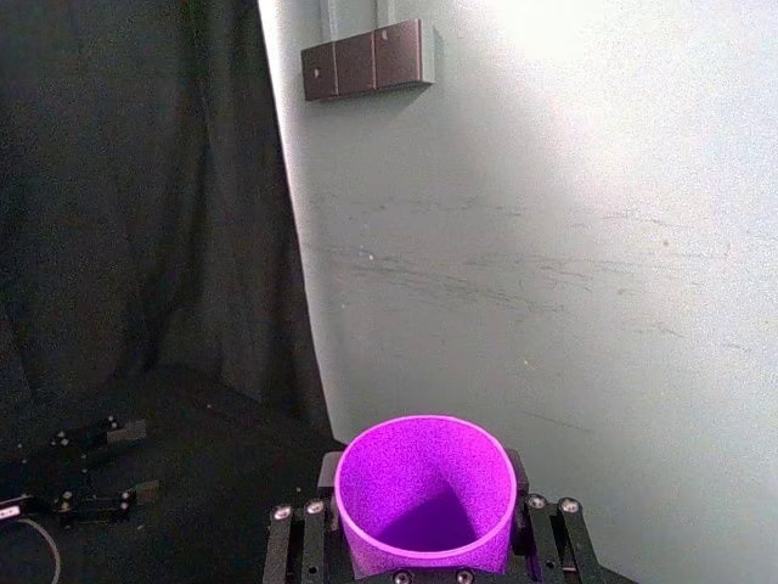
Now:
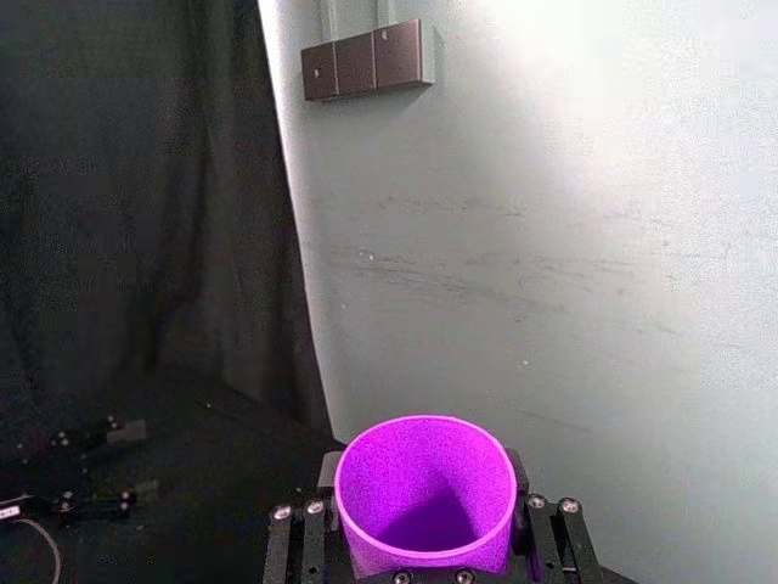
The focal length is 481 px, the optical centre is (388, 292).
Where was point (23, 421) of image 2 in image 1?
[22, 421]
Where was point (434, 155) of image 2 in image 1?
[435, 155]
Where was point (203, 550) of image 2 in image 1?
[203, 551]
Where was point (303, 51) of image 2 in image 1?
[303, 51]
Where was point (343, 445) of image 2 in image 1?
[343, 446]
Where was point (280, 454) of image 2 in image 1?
[280, 454]
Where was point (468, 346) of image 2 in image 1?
[468, 346]
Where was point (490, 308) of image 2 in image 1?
[490, 308]
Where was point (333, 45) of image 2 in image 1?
[333, 45]
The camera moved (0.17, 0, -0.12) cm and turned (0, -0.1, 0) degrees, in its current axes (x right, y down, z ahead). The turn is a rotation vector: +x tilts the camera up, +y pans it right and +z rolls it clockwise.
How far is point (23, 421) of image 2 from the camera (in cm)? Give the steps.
Same point in image 1: (22, 421)
Lens distortion: small
With the camera's turn undone = (22, 421) rotated by (0, 0.1, 0) degrees = (23, 421)
Shift in x = 23 - 23 = 0 px, too small to triangulate
Depth by eye: about 73.1 cm
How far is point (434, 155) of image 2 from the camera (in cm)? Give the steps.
Same point in image 1: (435, 155)
Lens distortion: small
With the camera's turn undone = (435, 155) rotated by (0, 0.1, 0) degrees = (436, 155)
Shift in x = 436 - 434 = 2 px, too small to triangulate
Depth by eye: about 77.8 cm
